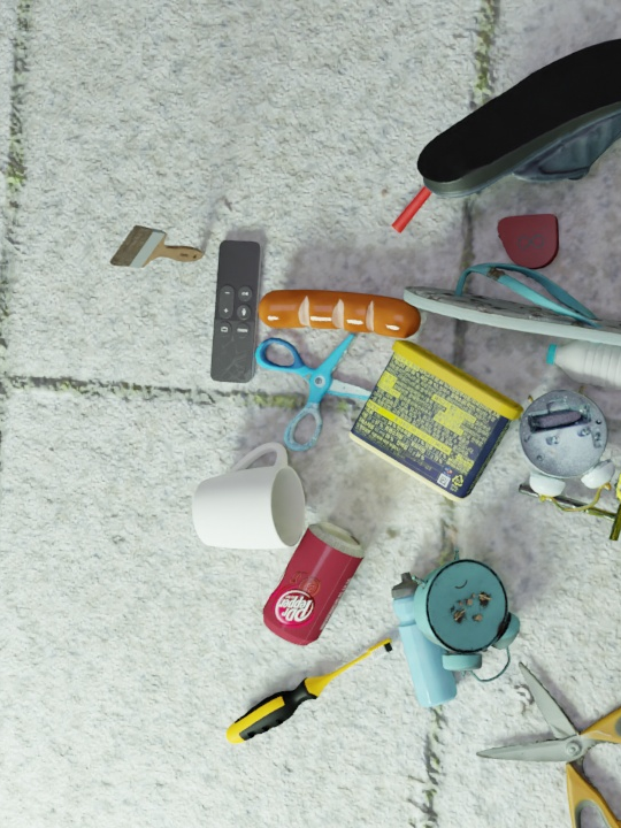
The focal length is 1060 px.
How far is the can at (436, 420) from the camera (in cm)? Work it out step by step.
Edges: (375, 386), (492, 456)
Physical span across the line of sight ≈ 13.1 cm
Span in the image = sqrt((492 - 375)^2 + (456 - 386)^2) = 136 px
Distance from the camera = focal length * physical span / span in the image = 1060 * 13.1 / 136 = 102.1 cm
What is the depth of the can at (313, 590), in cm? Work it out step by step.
Edges: (343, 529), (281, 638)
Physical span across the line of sight ≈ 12.4 cm
Span in the image = sqrt((343 - 281)^2 + (638 - 529)^2) = 125 px
Distance from the camera = focal length * physical span / span in the image = 1060 * 12.4 / 125 = 105.2 cm
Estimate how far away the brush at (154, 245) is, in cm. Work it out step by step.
Edges: (119, 246), (203, 254)
Physical span across the line of sight ≈ 8.2 cm
Span in the image = sqrt((203 - 119)^2 + (254 - 246)^2) = 84 px
Distance from the camera = focal length * physical span / span in the image = 1060 * 8.2 / 84 = 103.5 cm
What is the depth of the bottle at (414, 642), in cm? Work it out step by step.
Edges: (402, 573), (445, 703)
Physical span across the line of sight ≈ 13.4 cm
Span in the image = sqrt((445 - 402)^2 + (703 - 573)^2) = 137 px
Distance from the camera = focal length * physical span / span in the image = 1060 * 13.4 / 137 = 103.7 cm
